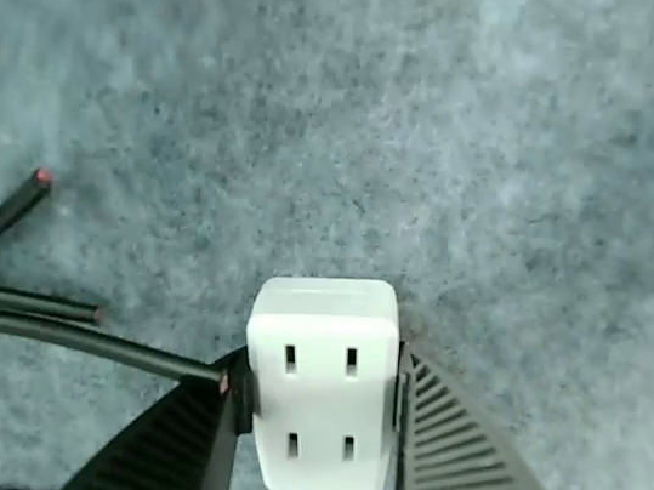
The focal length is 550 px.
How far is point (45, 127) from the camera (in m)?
0.088
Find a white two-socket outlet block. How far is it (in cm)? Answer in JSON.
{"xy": [323, 335], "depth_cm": 10.5}
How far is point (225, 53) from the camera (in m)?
0.084
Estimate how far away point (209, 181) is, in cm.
9.4
